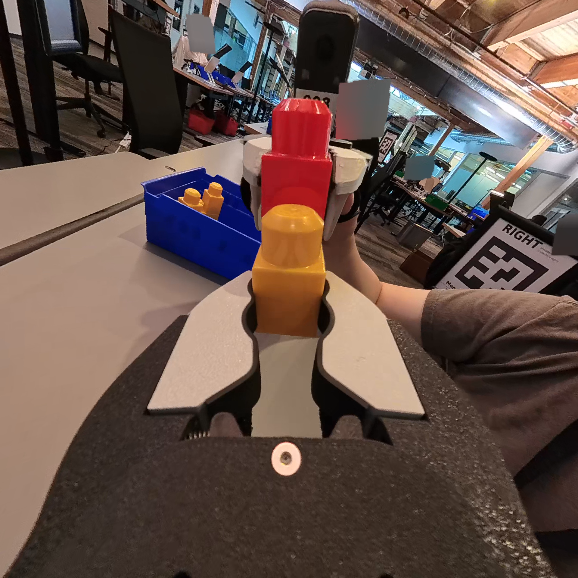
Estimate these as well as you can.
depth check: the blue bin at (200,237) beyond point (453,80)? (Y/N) N
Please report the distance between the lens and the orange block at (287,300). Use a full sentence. Looking through the camera, the orange block at (287,300) is about 11.1cm away.
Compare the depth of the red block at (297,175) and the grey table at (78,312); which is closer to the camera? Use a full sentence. Out of the red block at (297,175) and the grey table at (78,312), closest to the camera is the red block.
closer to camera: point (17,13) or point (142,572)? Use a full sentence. Weighing point (17,13) against point (142,572) for camera distance, the nearer is point (142,572).
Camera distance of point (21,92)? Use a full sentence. Looking through the camera, point (21,92) is about 233.4cm away.
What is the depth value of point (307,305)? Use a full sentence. From the viewpoint of this photo, point (307,305) is 11.2cm away.
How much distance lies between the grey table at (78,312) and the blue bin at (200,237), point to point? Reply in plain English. Straight-line distance, the grey table at (78,312) to the blue bin at (200,237): 19.1cm.
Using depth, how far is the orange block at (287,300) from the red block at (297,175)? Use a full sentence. The actual distance between the orange block at (287,300) and the red block at (297,175) is close to 5.7cm.
